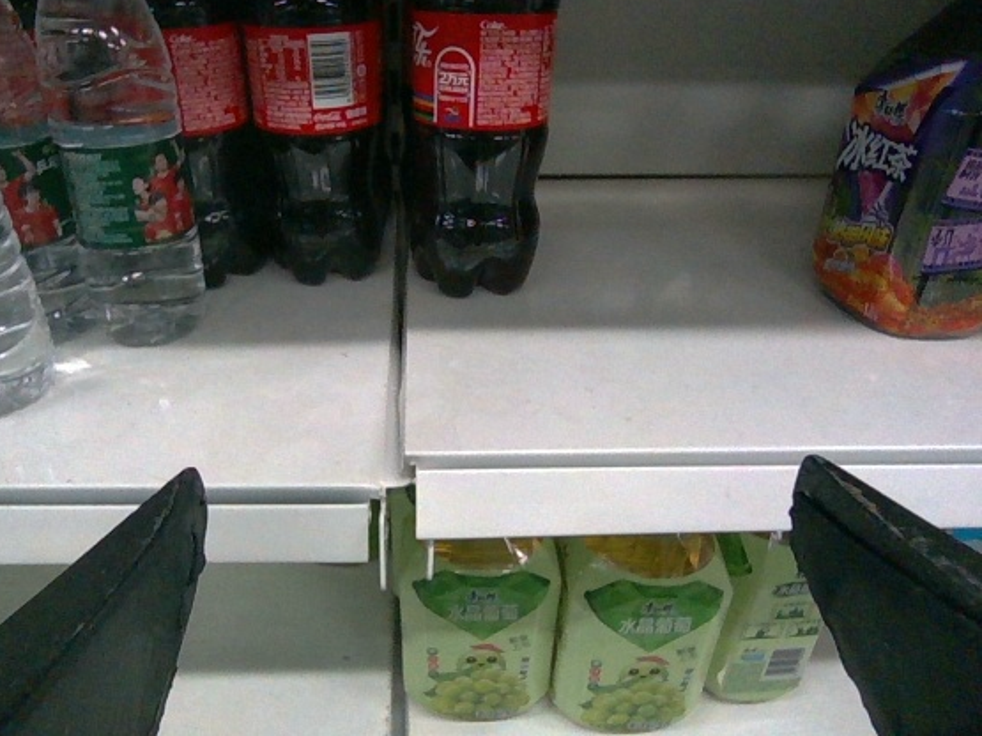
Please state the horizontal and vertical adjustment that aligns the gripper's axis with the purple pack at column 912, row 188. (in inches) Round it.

Shift 9 inches to the right and 2 inches down.

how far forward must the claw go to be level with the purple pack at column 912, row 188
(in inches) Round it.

It's 11 inches.

